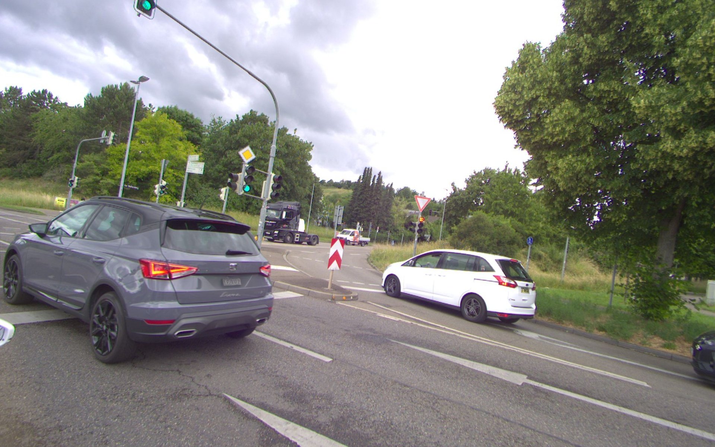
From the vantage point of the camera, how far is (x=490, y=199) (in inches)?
1375

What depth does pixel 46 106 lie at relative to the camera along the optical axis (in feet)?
180

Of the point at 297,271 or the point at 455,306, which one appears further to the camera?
the point at 297,271

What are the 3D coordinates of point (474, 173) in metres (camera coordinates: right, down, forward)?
(14.66, -7.34, 46.50)

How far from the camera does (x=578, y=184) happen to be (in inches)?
385

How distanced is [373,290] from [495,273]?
427 centimetres

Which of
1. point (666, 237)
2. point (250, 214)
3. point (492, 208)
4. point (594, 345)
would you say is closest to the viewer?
point (594, 345)

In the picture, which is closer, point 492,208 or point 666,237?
point 666,237

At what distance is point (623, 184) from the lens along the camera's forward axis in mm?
9440

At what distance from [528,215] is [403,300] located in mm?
26717

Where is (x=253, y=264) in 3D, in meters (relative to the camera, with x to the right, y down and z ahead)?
(-1.05, 0.30, 3.68)

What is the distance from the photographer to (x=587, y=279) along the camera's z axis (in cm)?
2449

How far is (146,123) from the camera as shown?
46.8m

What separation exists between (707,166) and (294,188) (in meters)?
58.4

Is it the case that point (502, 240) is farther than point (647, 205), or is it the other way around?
point (502, 240)

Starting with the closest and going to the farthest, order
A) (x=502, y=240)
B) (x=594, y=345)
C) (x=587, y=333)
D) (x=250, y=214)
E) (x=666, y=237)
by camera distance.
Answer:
(x=594, y=345) < (x=587, y=333) < (x=666, y=237) < (x=502, y=240) < (x=250, y=214)

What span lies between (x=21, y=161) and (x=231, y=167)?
30.4m

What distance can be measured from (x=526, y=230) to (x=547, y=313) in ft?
73.0

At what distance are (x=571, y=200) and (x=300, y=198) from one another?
5472cm

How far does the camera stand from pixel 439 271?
9.62 m

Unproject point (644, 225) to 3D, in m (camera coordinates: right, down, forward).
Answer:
(7.74, -0.22, 9.95)

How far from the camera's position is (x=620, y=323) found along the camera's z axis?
9317mm

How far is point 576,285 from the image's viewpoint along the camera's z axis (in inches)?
967
